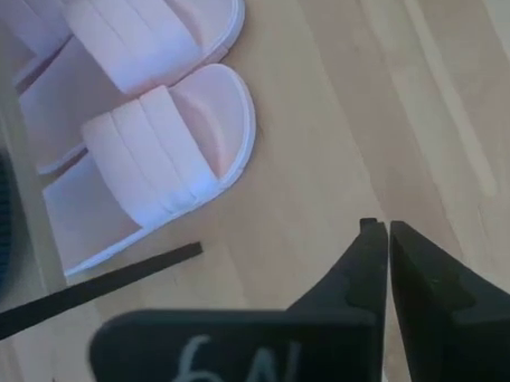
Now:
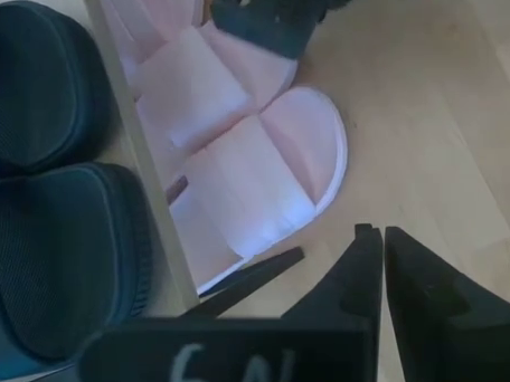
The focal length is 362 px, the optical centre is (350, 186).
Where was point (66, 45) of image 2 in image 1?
out of view
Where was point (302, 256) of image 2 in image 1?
[200, 251]
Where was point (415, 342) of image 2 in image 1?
on the gripper
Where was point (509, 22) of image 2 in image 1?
[404, 50]
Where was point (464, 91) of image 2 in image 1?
[362, 106]
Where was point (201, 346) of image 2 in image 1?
on the gripper
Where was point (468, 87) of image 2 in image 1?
[365, 103]
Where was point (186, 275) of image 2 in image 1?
[53, 258]
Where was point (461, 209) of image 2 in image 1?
[351, 213]
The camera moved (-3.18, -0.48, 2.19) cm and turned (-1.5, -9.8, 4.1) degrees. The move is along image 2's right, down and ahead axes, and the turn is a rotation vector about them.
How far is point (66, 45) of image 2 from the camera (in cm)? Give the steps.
Same point in image 1: out of view, so can't triangulate
Depth by eye ~ 17.4 cm
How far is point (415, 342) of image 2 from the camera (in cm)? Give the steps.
Same point in image 1: it moves with the camera, so can't triangulate
Depth by eye ~ 7.4 cm
